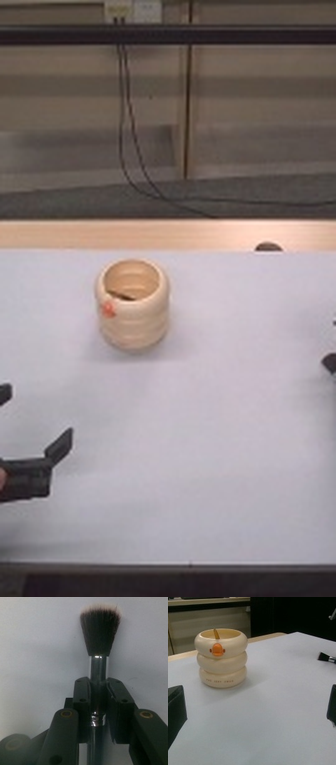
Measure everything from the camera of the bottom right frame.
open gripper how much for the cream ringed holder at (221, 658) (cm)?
9.6 centimetres, roughly.
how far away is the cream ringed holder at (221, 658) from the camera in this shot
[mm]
271 millimetres from the camera.
